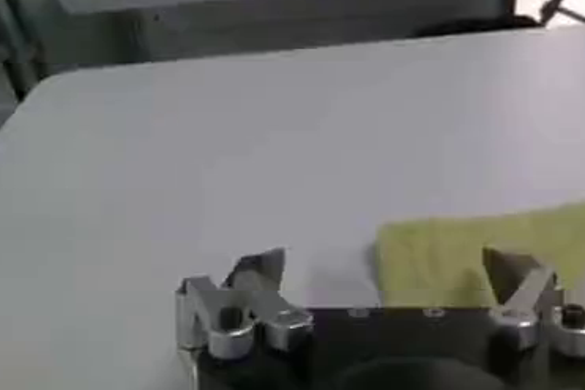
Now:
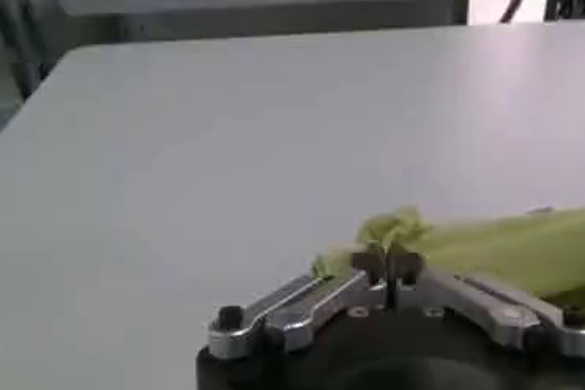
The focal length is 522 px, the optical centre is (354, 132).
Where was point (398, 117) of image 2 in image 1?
[485, 186]
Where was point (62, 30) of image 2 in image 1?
[63, 30]
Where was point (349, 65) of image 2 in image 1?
[404, 93]
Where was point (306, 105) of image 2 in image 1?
[351, 164]
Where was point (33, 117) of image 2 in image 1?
out of view
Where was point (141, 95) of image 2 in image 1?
[124, 150]
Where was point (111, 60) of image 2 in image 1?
[92, 92]
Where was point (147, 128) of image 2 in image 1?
[126, 211]
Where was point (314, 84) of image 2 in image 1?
[359, 127]
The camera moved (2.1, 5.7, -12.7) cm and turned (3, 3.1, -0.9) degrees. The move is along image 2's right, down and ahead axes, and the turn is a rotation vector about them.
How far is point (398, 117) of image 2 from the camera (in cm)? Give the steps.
Same point in image 1: (485, 186)
Lens distortion: small
Corrected for the turn = (485, 186) rotated by (-3, -3.1, 0.9) degrees = (455, 215)
Parallax in y = 215 - 117 = 98 px
Pixels from centre = 215 - 132 = 83 px
Depth = (focal length * move down - pixels from centre * move ahead) / parallax = (522 * 5.7 - 83 * (-12.7)) / 98 = (2975.4 - (-1054.1)) / 98 = 4029.5 / 98 = 41.1 cm
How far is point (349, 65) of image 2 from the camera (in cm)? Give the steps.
Same point in image 1: (404, 93)
Lens distortion: small
Corrected for the turn = (404, 93) rotated by (-3, -3.1, 0.9) degrees = (376, 121)
Parallax in y = 121 - 65 = 56 px
Pixels from centre = 121 - 132 = -11 px
Depth = (focal length * move down - pixels from centre * move ahead) / parallax = (522 * 5.7 - (-11) * (-12.7)) / 56 = (2975.4 - 139.7) / 56 = 2835.7 / 56 = 50.6 cm
